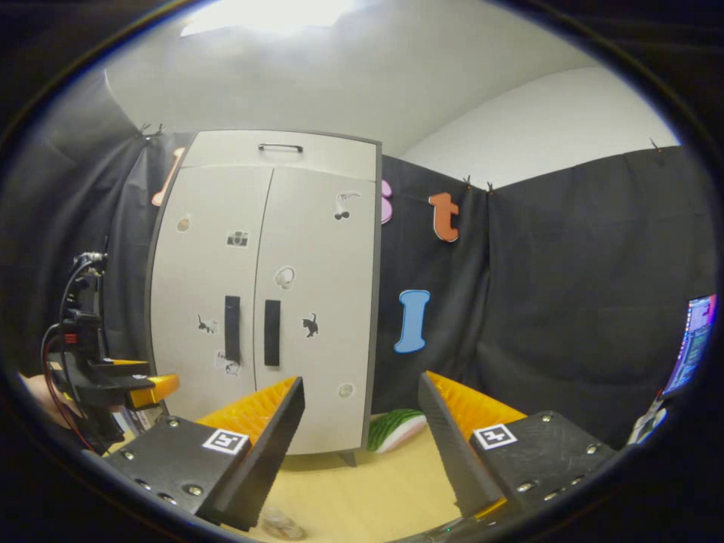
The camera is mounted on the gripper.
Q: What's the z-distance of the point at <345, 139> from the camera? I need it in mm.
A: 578 millimeters
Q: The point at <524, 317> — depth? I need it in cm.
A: 93.2 centimeters
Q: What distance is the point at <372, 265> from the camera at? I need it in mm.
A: 553 millimeters
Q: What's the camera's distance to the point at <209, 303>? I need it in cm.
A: 41.8 centimeters
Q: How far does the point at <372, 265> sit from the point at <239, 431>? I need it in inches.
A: 19.4 inches
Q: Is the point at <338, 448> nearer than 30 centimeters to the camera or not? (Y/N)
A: N
